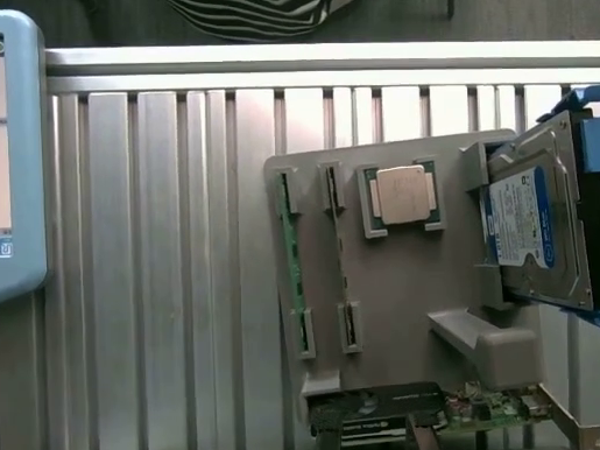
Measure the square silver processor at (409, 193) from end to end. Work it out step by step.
Real span ≈ 4.9 cm
Edge pixels: (371, 199), (434, 190)
Span in the image = √((434 − 371)² + (199 − 190)²) = 64 px
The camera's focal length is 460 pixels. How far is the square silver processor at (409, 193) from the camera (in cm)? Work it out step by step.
Depth = focal length × real span / span in the image = 460 × 4.9 / 64 = 35.2 cm
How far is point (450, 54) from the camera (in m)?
0.379
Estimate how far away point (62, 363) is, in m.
0.370
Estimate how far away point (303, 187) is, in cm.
36.8
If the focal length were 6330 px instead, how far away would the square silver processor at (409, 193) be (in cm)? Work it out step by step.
Depth = focal length × real span / span in the image = 6330 × 4.9 / 64 = 484.6 cm
